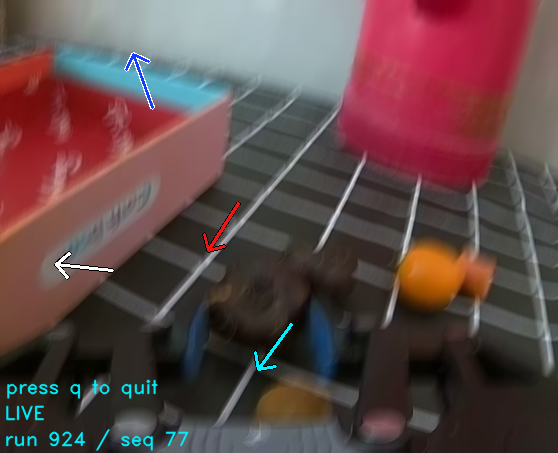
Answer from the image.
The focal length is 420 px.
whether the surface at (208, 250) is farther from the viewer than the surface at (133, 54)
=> No
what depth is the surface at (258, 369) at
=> 16.1 centimetres from the camera.
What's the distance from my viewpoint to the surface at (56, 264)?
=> Depth: 14.4 centimetres.
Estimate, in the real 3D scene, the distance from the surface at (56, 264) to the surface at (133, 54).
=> My estimate is 45.9 centimetres.
